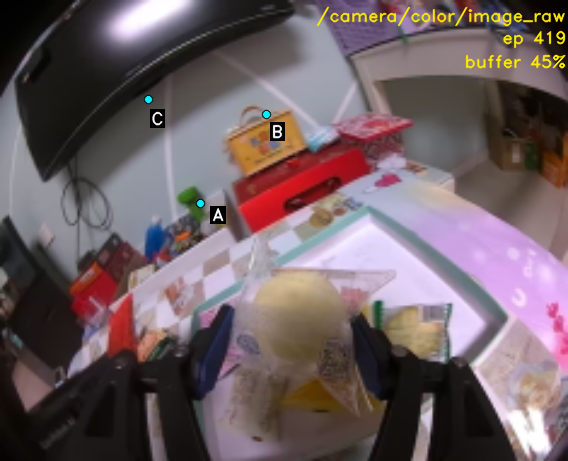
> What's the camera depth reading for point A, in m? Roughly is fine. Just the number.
0.66
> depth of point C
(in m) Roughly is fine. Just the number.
0.45
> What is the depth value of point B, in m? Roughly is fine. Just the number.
0.59
